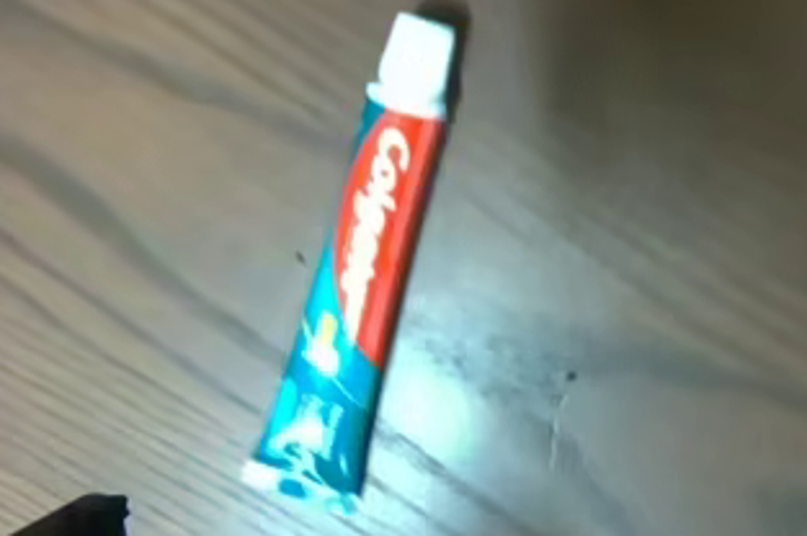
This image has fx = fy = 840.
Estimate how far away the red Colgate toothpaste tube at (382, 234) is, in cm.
24.4
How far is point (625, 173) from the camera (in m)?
0.235
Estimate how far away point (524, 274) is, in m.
0.242
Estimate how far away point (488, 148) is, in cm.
23.8
